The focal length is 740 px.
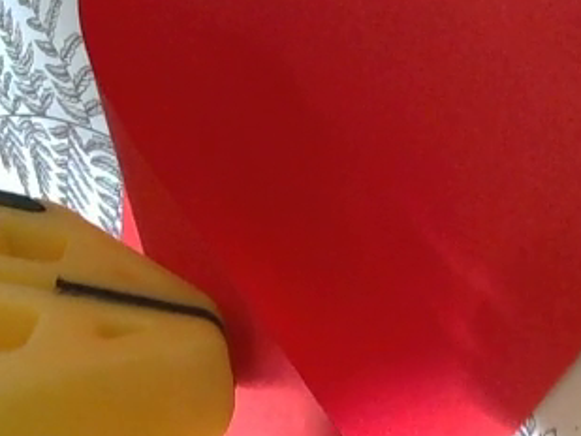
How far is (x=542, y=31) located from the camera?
0.075 meters

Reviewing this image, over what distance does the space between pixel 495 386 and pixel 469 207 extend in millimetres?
26

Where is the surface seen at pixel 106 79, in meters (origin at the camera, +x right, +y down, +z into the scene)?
(-0.036, -0.027, 0.146)

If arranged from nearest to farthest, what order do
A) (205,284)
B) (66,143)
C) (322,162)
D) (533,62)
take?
(533,62) → (322,162) → (205,284) → (66,143)

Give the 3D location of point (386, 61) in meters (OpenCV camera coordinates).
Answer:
(0.012, -0.020, 0.093)

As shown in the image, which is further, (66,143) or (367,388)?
(66,143)

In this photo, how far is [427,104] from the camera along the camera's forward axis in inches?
3.57

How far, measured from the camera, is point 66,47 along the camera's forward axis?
6.52 inches

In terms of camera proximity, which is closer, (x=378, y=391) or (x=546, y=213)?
(x=546, y=213)

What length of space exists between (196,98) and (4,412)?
0.068 metres

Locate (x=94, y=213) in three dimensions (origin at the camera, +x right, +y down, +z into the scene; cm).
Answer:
(-4.9, -0.1, 18.7)

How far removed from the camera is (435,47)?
0.087m

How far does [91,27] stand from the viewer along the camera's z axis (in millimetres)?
144

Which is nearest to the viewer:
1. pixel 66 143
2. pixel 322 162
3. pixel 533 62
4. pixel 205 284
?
pixel 533 62

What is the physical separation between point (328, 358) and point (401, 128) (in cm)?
4.5

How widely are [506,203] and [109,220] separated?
119 mm

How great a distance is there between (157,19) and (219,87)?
1.8 centimetres

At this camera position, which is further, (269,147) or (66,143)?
(66,143)

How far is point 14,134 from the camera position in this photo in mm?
212

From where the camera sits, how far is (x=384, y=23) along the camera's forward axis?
3.59 inches

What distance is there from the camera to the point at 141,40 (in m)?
0.133

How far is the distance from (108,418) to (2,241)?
3.7cm

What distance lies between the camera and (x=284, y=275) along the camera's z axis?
12.5cm
